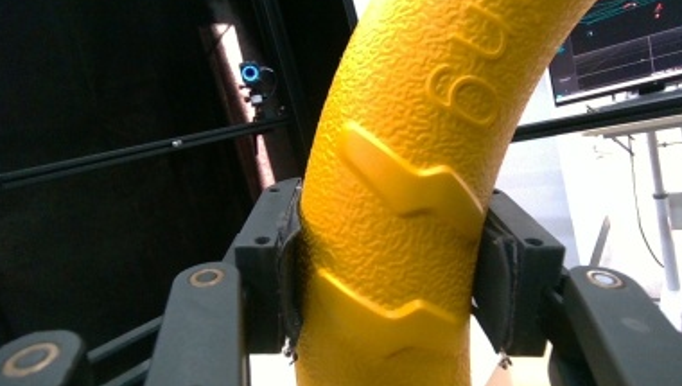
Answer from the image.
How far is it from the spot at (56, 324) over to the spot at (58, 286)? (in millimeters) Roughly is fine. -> 100
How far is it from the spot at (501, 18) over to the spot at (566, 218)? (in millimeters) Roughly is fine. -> 1683
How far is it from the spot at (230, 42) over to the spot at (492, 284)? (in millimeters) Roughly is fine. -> 1560
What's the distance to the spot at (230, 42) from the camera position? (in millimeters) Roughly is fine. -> 1456
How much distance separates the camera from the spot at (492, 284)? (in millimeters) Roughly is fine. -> 79
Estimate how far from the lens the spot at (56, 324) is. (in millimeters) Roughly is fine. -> 1063
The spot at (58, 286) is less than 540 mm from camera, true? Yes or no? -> No
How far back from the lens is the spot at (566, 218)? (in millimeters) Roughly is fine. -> 1509
